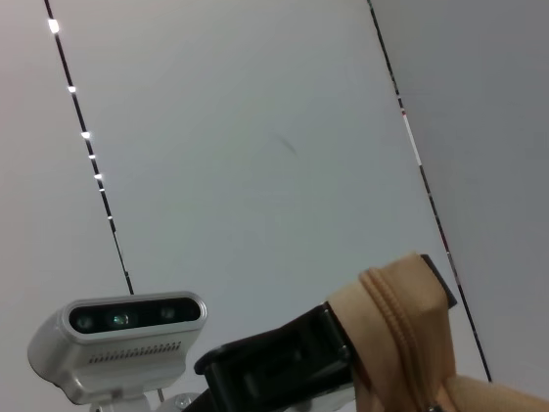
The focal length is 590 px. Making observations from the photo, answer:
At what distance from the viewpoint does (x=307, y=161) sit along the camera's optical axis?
815mm

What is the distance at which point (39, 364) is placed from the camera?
257mm

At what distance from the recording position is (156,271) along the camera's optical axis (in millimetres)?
747

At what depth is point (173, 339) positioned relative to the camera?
0.912ft

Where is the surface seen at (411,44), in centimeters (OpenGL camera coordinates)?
(18.6, 22.0, -80.9)

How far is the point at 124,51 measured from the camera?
0.782 metres

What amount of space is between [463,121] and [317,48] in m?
0.232

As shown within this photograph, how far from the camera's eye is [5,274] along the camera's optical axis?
70.7 cm

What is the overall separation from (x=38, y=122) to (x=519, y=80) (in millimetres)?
567

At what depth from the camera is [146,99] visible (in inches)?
30.62

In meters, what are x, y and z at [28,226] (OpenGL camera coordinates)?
(-0.295, -0.025, -0.720)

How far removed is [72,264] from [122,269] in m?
0.058

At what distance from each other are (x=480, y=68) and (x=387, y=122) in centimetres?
17.3

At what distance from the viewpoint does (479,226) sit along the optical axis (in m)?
0.776

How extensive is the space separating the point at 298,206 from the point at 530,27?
350mm

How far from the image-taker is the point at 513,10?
636mm

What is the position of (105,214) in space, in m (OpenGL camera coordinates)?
(-0.211, -0.011, -0.742)

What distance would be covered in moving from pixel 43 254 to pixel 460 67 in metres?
0.557
